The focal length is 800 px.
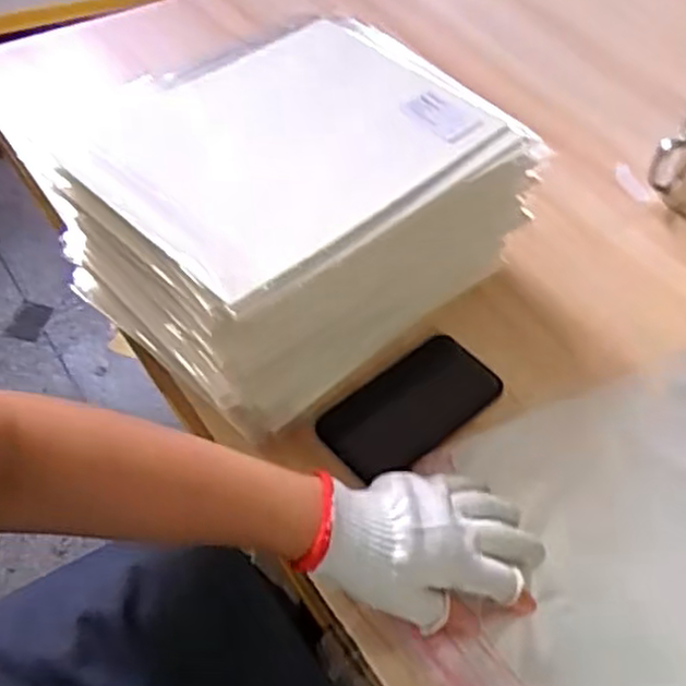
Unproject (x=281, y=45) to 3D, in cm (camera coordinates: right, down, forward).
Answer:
(-5.2, -25.2, 68.2)

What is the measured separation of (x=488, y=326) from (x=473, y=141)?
0.159 m

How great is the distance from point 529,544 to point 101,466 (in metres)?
0.297

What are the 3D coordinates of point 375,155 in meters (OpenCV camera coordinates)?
(0.024, -0.139, 0.595)

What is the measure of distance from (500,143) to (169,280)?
10.95 inches

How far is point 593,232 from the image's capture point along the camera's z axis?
795 millimetres

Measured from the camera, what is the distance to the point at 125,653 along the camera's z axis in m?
0.583

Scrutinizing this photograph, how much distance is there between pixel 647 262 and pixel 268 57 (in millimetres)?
402

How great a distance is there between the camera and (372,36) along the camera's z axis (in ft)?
2.357

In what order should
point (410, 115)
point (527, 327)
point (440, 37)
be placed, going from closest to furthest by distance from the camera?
1. point (410, 115)
2. point (527, 327)
3. point (440, 37)

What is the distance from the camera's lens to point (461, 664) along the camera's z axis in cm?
51.8

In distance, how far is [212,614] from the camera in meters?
0.644

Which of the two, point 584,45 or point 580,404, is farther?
point 584,45

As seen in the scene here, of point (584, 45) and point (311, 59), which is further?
point (584, 45)

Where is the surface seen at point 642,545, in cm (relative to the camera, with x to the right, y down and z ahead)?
(21.4, 14.5, 57.2)

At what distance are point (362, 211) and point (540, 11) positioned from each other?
0.767 meters

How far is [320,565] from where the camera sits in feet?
1.556

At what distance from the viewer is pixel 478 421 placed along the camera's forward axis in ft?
2.089

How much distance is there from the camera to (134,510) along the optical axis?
0.450 m

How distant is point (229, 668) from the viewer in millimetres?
630

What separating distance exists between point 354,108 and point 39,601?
1.489 ft

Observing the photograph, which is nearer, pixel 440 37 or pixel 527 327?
pixel 527 327

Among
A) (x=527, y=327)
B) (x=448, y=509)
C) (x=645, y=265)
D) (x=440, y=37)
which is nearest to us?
(x=448, y=509)
